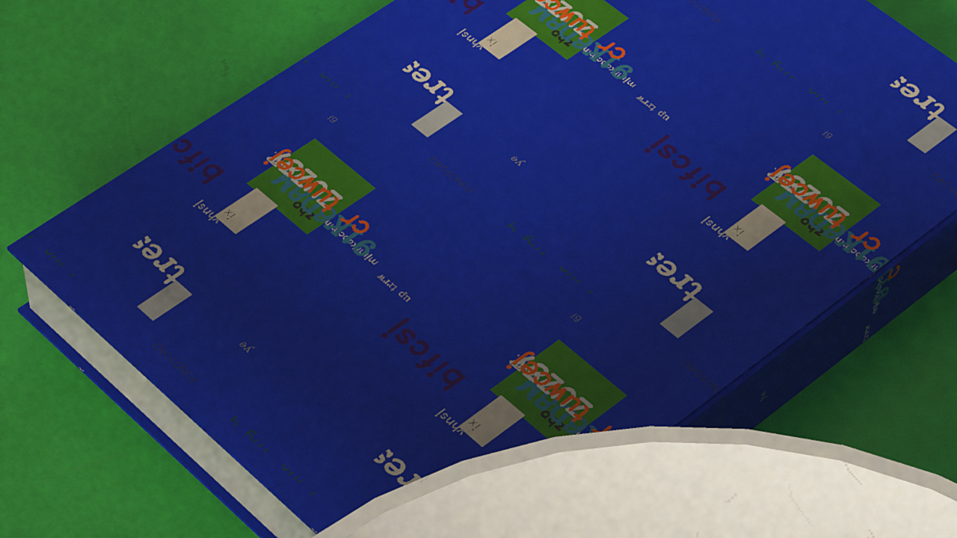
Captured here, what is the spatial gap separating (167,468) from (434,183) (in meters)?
0.078

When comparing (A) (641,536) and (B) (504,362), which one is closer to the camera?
(A) (641,536)

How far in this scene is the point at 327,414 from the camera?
54.7cm

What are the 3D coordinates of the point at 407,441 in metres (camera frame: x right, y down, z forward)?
(-0.013, 0.032, 0.544)

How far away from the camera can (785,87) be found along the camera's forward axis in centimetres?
60.3

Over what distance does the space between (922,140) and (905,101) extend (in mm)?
11

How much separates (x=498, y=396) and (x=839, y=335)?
0.071 metres

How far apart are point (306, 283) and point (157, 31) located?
0.318 feet

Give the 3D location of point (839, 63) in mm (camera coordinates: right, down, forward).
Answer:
(74, -42, 608)

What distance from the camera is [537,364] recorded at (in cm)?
55.6

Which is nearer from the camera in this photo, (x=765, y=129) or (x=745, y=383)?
(x=745, y=383)

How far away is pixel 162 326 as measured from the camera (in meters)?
0.561

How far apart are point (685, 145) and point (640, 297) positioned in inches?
1.62

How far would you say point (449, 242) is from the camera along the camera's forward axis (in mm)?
575

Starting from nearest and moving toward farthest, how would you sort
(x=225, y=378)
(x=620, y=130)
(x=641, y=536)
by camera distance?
(x=641, y=536) → (x=225, y=378) → (x=620, y=130)

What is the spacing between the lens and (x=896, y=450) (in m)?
0.568

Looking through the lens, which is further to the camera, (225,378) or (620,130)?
(620,130)

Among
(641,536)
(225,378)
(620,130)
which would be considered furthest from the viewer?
(620,130)

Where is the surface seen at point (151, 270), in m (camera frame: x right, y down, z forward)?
(-0.063, 0.000, 0.570)

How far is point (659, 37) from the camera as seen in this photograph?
61.2 centimetres

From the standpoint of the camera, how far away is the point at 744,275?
570 millimetres

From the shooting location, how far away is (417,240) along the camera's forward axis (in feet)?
1.888

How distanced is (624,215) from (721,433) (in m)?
0.134
